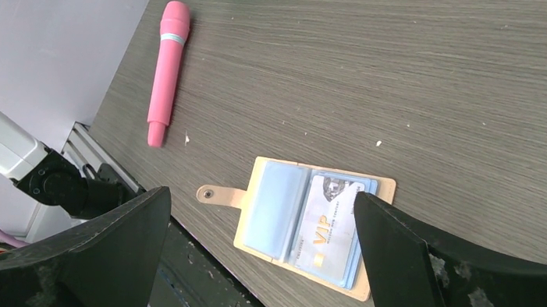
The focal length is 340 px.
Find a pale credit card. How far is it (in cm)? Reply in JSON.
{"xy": [326, 229], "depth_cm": 30.3}
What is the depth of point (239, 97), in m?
0.433
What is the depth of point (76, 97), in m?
0.717
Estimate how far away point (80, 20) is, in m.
0.658
